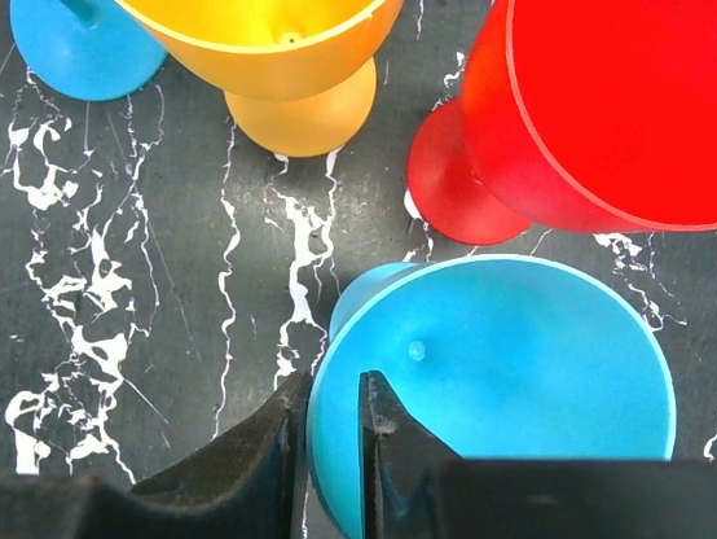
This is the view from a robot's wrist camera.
Along the approach direction, how far is the blue cup seen at (515,353) past the fingertips? Give it in m.
-> 0.019 meters
teleop check: sideways distance from claw to the blue cup seen at (515,353)?
A) right: 0.055 meters
B) left: 0.055 meters
-> A)
